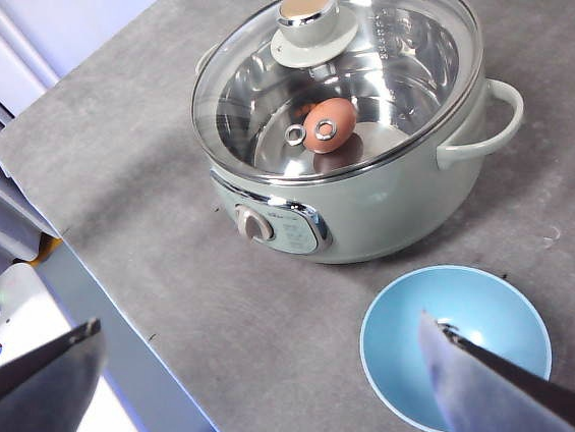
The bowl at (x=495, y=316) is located 0.263m from the end effector's fingertips.
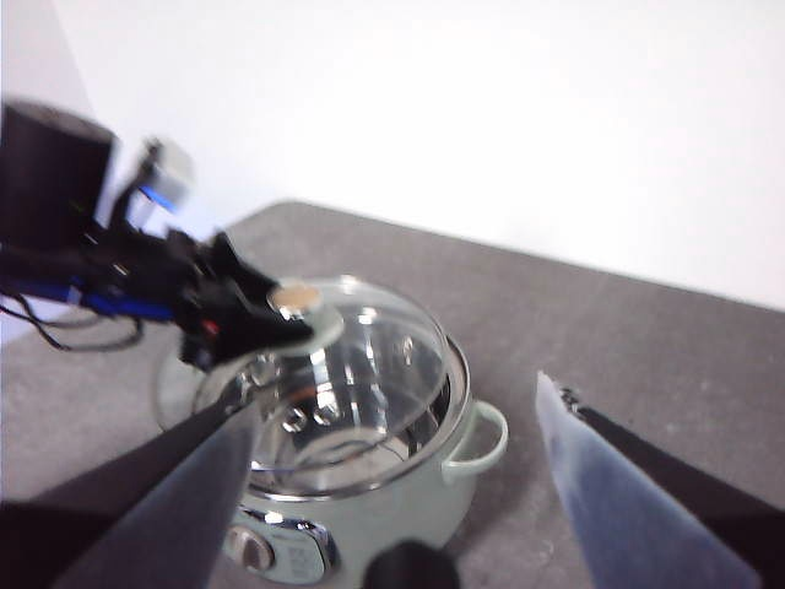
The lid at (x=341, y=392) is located 0.438m from the end effector's fingertips.
